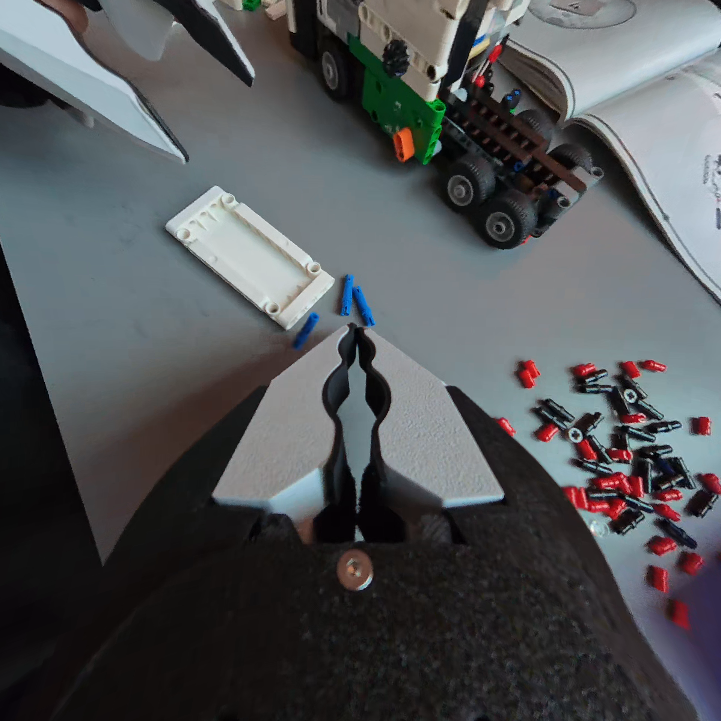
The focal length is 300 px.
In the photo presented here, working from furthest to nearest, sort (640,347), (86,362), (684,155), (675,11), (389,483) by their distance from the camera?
1. (675,11)
2. (684,155)
3. (640,347)
4. (86,362)
5. (389,483)

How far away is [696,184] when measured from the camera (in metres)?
0.21

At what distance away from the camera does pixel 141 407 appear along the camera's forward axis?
0.15m

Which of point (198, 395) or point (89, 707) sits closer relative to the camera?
point (89, 707)

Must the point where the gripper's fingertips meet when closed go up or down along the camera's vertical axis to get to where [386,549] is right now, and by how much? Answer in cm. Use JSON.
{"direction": "down", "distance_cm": 4.8}

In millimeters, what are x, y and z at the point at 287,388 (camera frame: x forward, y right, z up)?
(95, -23, -9)

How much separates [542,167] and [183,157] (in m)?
0.19

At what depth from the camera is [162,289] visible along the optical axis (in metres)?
0.16

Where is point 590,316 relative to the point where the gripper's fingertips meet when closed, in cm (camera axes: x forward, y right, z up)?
(3.2, 14.1, 1.1)

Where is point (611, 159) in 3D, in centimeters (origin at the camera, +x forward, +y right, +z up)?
(21.8, 18.1, 14.5)

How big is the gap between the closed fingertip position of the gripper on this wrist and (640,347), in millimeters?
172

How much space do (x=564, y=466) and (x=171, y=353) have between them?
0.700 ft

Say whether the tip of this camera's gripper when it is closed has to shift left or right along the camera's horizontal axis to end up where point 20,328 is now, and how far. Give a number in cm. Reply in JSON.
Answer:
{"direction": "left", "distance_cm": 17.6}

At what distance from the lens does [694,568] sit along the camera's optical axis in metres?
0.15

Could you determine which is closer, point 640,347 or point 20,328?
point 20,328

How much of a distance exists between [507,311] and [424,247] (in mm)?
63

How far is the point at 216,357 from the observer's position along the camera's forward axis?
15.7 cm

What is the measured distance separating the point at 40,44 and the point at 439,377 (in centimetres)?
20.5

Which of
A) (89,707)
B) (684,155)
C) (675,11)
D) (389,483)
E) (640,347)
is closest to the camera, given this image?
(89,707)

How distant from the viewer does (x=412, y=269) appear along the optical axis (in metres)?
0.18

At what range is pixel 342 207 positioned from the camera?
187mm

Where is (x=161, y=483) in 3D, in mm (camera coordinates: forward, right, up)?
(68, -45, -27)

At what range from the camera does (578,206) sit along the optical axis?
205mm

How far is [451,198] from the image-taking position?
0.19 metres

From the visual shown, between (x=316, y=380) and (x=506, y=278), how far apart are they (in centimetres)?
14.7

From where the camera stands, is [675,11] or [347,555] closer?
[347,555]

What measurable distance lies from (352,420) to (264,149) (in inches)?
7.00
